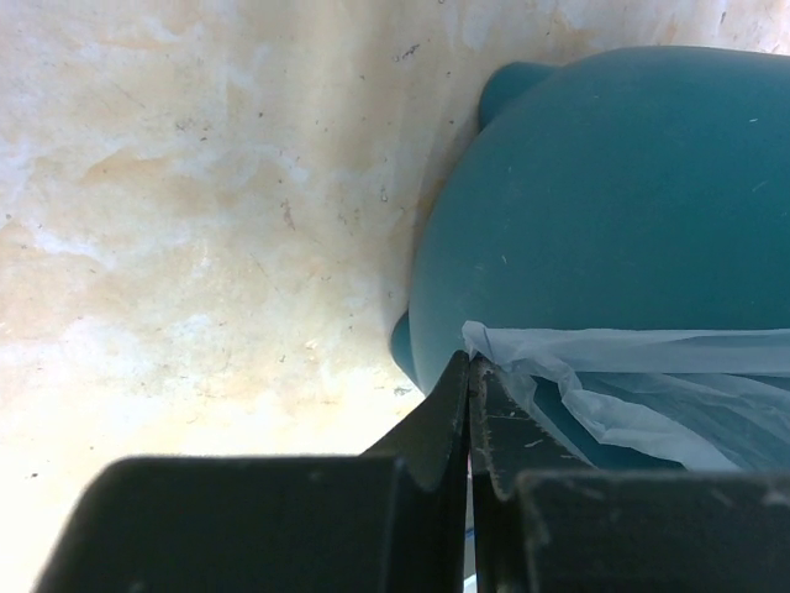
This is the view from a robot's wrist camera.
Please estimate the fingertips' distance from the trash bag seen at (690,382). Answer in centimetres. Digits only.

5.7

